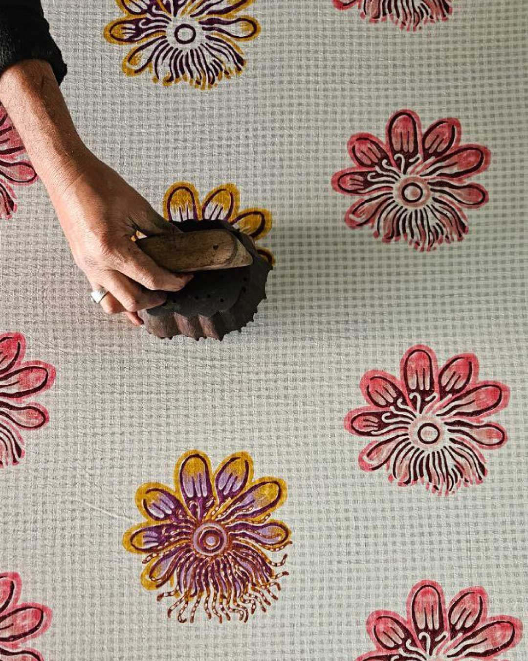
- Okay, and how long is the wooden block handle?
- 11.2 cm.
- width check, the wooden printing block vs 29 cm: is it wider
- No.
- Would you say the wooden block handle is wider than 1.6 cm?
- Yes.
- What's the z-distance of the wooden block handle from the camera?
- 95.9 cm.
